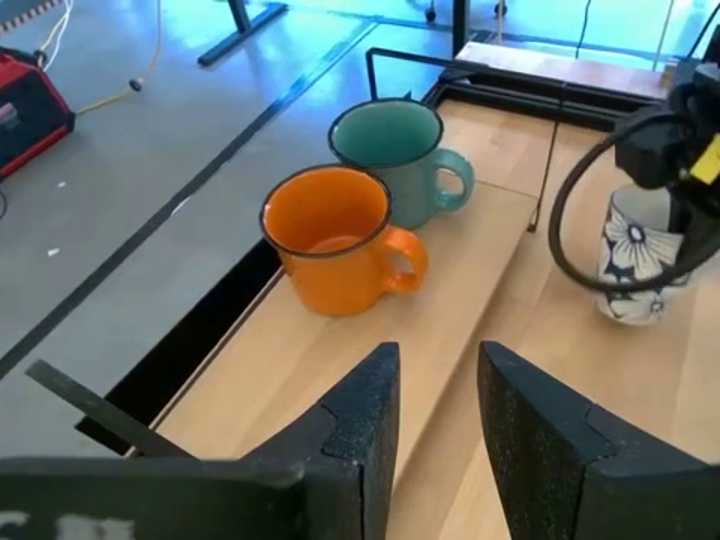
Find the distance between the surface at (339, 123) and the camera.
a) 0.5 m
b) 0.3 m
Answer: a
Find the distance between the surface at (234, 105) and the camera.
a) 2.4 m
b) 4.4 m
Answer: a
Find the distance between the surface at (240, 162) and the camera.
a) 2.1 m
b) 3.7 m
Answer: a
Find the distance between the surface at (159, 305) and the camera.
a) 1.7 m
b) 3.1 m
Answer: a
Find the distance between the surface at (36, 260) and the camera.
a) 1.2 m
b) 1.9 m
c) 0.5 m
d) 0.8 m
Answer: b
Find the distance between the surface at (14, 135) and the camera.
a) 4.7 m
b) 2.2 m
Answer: b
